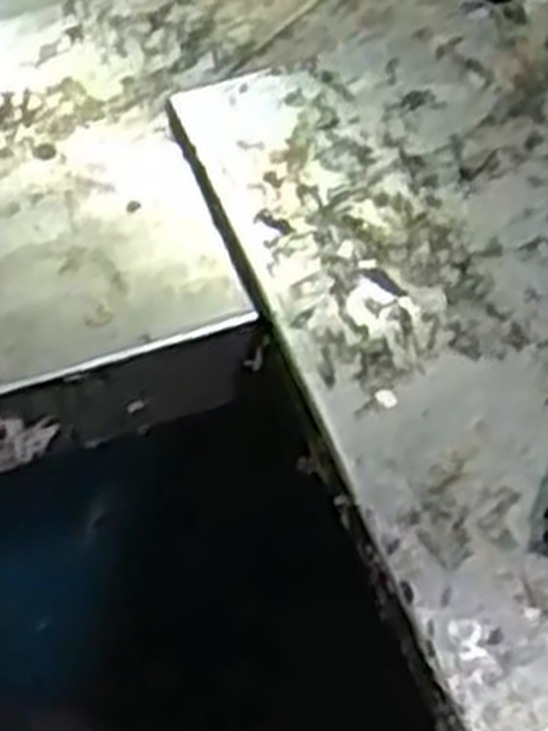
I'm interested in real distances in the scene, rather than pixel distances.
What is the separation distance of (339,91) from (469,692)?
0.219m

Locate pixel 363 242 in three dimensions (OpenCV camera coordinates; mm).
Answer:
(28, -38, 411)

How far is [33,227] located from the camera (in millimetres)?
423

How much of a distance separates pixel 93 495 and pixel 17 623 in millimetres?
68

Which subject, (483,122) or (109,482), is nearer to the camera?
(483,122)

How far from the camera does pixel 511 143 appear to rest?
437 mm

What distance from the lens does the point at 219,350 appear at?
405 millimetres

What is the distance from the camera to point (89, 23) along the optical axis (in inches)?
19.04

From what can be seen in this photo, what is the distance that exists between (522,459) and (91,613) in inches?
9.91

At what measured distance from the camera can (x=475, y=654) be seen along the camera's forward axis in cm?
32.9

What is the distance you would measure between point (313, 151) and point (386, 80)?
40mm

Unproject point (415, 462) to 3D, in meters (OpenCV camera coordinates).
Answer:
(0.040, 0.028, 0.363)

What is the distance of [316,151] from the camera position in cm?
43.5

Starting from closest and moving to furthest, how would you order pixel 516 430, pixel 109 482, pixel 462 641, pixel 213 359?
pixel 462 641 < pixel 516 430 < pixel 213 359 < pixel 109 482

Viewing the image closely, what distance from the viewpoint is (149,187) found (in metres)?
0.432

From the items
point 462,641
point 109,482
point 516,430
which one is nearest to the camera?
point 462,641

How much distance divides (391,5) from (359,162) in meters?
0.084

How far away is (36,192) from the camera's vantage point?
431 millimetres

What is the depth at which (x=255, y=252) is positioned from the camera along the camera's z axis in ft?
1.339

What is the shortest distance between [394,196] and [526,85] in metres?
0.069

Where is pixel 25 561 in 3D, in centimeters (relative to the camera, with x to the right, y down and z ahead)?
(-10.8, 8.5, 54.8)

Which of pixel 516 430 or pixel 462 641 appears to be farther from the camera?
pixel 516 430
